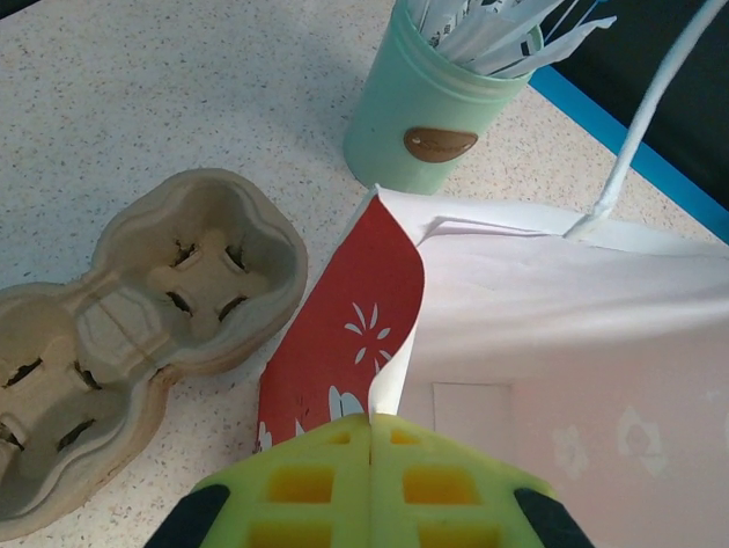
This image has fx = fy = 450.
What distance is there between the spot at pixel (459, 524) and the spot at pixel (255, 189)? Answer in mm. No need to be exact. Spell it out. Two hundred forty-seven millimetres.
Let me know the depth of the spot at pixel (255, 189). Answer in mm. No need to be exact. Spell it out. Two hundred seventy-six millimetres.
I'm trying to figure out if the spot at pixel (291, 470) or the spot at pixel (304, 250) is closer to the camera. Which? The spot at pixel (291, 470).
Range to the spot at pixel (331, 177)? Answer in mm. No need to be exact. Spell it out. Four hundred seven millimetres.
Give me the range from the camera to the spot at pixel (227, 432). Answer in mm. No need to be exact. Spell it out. Three hundred eleven millimetres.
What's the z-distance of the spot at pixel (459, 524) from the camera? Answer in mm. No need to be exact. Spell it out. Fifty-seven millimetres.
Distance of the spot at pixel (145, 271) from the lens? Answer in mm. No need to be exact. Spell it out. Two hundred seventy-three millimetres.
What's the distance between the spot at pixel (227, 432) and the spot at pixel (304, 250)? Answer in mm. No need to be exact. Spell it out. One hundred forty-three millimetres.
